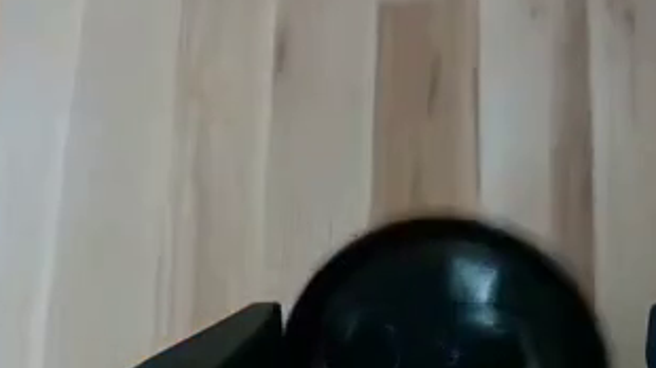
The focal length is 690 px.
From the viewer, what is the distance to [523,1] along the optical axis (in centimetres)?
28.2

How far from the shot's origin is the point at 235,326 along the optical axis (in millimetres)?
95

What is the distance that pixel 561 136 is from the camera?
26.6cm

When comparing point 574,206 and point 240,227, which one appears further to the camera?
point 240,227

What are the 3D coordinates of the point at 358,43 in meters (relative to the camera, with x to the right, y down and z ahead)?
(0.014, -0.059, 0.295)

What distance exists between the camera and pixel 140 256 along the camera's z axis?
294 millimetres

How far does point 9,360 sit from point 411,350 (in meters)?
0.24

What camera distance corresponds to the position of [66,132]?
31.5cm

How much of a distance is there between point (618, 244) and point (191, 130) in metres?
0.18

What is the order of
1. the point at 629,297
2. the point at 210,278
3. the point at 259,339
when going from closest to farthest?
the point at 259,339 → the point at 629,297 → the point at 210,278

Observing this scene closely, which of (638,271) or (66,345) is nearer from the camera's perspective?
(638,271)

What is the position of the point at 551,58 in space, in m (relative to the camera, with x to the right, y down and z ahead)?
(0.091, -0.052, 0.274)

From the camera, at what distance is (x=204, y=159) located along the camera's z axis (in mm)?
298

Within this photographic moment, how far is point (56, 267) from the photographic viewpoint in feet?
0.99

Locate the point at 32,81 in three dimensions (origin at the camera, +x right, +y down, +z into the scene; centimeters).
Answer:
(-13.0, -4.5, 32.5)

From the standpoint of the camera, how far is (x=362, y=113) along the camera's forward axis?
287 mm

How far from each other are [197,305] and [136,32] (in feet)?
0.41

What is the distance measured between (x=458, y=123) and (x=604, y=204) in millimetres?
66

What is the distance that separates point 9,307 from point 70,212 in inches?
1.84

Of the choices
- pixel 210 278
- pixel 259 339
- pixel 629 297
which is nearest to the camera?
pixel 259 339

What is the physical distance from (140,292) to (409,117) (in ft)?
0.43

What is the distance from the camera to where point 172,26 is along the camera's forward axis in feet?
1.04

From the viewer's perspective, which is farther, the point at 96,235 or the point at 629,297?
the point at 96,235
